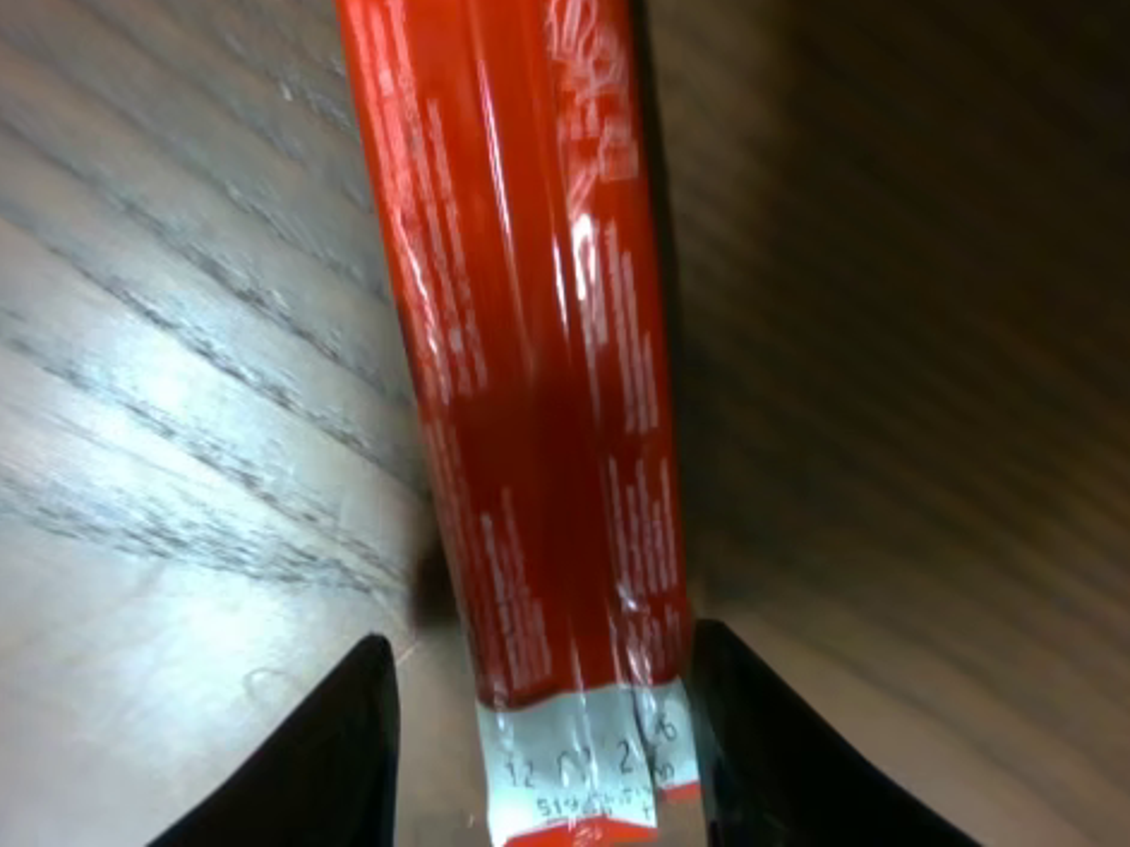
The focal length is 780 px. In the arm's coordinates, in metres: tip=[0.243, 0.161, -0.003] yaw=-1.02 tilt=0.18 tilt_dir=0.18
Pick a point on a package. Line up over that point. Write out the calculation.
Package: pixel (493, 63)
Spot straight below the gripper: (523, 691)
Offset right in the picture ~ -0.003 m
Offset up in the picture ~ 0.071 m
Picture right, in the arm's axes = (cos(yaw), sin(yaw)) = (cos(-1.02), sin(-1.02)) = (0.523, -0.852)
Picture up, in the arm's axes = (-sin(yaw), cos(yaw)) = (0.852, 0.523)
Move = offset right * picture right + offset up * picture up = -0.003 * (0.523, -0.852) + 0.071 * (0.852, 0.523) = (0.059, 0.040) m
Goal = tip + move = (0.243, 0.161) + (0.059, 0.040) = (0.302, 0.201) m
Distance to move = sqrt(0.059**2 + 0.040**2) = 0.071 m
Lined up before the move (within 0.02 m)? 0.071 >= 0.02, so no
